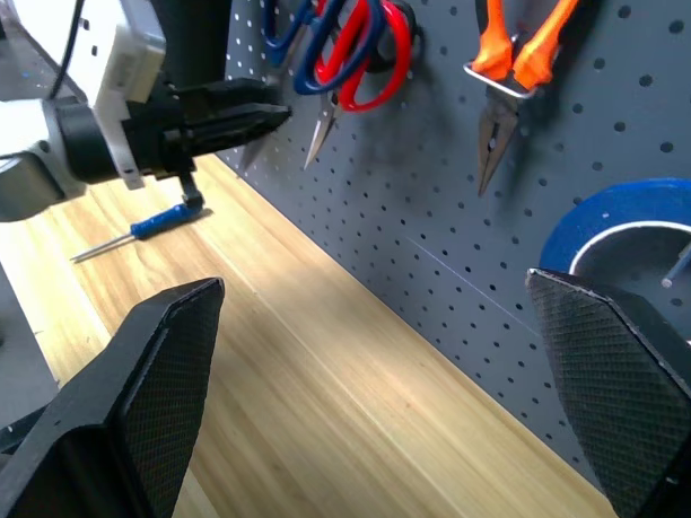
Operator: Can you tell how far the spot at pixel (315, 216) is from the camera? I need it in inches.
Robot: 20.5 in.
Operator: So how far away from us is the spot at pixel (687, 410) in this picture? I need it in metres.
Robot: 0.061 m.
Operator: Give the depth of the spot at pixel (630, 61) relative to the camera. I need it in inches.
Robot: 8.5 in.
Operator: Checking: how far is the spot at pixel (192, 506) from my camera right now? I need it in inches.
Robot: 13.0 in.
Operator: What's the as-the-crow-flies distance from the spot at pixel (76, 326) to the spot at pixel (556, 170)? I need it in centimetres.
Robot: 43.9 cm.
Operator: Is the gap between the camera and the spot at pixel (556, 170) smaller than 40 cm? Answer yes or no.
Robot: Yes.
